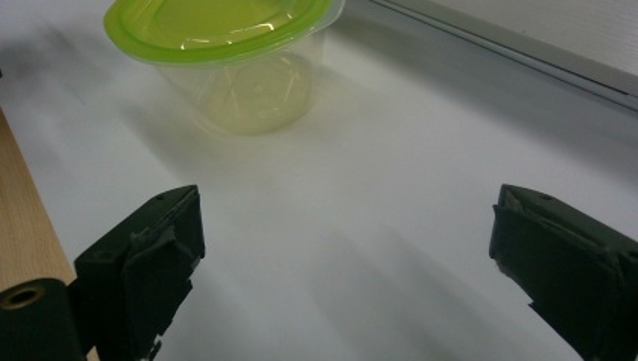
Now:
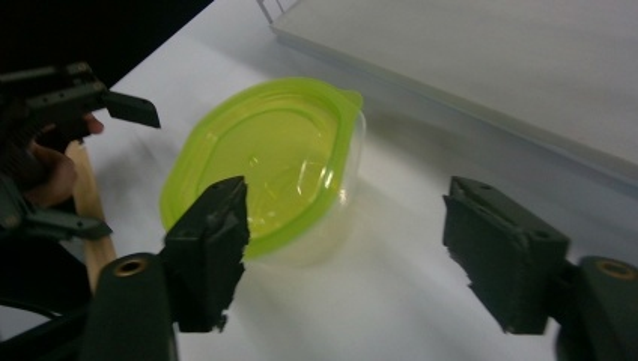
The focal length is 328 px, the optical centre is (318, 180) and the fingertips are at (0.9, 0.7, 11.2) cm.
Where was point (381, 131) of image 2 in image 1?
[345, 31]
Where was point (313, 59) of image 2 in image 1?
out of view
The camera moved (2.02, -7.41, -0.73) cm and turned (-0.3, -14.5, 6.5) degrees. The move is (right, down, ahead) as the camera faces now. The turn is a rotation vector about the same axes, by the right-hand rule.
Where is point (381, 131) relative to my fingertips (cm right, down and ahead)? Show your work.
In image 1: (345, 31)
Lens distortion: small
Without the rotation = (345, 31) rotated by (0.3, 14.5, -6.5) degrees = (414, 15)
Disparity in y = 15 - 131 = -116 px
Pixels from centre = 15 - 180 = -165 px
Depth = (focal length * move down - pixels from centre * move ahead) / disparity = (328 * (-7.41) - (-165) * (-0.73)) / (-116) = (-2430.48 - 120.45) / (-116) = -2550.93 / (-116) = 22.0 cm
Right of the camera = (x - centre x) * depth / focal length = (381 - 318) * 22.0 / 328 = 4.2 cm
Down from the camera = (y - centre y) * depth / focal length = (131 - 180) * 22.0 / 328 = -3.3 cm
From the fingertips = (right, down, depth) - fingertips = (4.2, -3.3, 22.0) - (0.9, 0.7, 11.2) = (3.3, -4.0, 10.8) cm
Would closing now pinch that exact spot? no
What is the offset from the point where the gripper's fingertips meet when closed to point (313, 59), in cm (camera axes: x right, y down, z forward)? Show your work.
In image 1: out of view, so can't triangulate
Estimated depth: about 28.6 cm
Right of the camera = (x - centre x) * depth / focal length = (313 - 318) * 28.6 / 328 = -0.4 cm
Down from the camera = (y - centre y) * depth / focal length = (59 - 180) * 28.6 / 328 = -10.6 cm
From the fingertips = (right, down, depth) - fingertips = (-0.4, -10.6, 28.6) - (0.9, 0.7, 11.2) = (-1.3, -11.3, 17.4) cm
Would closing now pinch that exact spot? no
